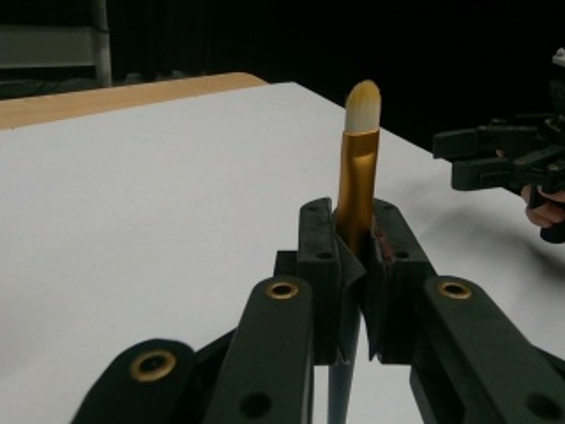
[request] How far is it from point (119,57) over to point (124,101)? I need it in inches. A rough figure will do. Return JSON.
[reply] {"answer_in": 72}
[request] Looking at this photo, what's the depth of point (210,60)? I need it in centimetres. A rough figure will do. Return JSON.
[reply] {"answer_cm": 145}
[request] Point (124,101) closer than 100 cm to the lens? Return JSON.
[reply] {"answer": true}
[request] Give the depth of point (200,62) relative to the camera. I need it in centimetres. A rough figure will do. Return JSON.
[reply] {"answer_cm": 240}
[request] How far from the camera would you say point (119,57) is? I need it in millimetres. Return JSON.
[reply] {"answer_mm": 2051}
